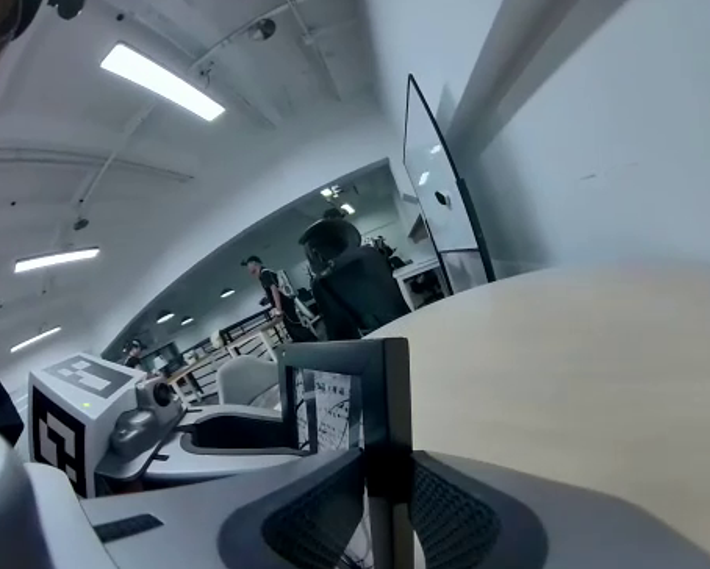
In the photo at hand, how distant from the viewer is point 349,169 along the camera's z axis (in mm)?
3024

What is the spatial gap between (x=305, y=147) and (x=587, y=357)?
11.723 feet

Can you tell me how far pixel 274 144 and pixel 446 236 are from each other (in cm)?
281.7

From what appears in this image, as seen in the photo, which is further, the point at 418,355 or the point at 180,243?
the point at 180,243

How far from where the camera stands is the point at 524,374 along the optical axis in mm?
248

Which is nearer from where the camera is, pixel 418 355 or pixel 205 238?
pixel 418 355

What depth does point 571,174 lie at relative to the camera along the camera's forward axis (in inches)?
22.46

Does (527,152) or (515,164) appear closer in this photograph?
(527,152)

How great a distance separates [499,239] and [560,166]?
2.633 feet

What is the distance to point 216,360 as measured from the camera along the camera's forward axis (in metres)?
3.668

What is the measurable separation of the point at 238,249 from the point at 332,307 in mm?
3990

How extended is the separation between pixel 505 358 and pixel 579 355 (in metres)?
0.111

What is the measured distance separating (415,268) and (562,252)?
198.5 centimetres

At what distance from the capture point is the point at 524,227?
1.013 m

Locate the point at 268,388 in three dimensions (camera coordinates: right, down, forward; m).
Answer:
(-0.536, 0.601, 1.282)

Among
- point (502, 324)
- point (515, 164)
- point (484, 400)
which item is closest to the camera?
point (484, 400)

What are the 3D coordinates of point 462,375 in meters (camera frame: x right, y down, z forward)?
(0.166, 0.140, 0.318)

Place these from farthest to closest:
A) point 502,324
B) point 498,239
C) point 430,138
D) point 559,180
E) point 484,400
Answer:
point 498,239 > point 430,138 > point 559,180 > point 502,324 > point 484,400

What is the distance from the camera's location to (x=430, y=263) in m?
2.599

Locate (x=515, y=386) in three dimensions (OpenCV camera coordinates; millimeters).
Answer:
(206, 126, 237)

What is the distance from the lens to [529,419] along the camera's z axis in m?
0.177

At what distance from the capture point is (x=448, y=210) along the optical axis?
1.294 metres

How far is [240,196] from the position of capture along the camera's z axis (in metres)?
3.301
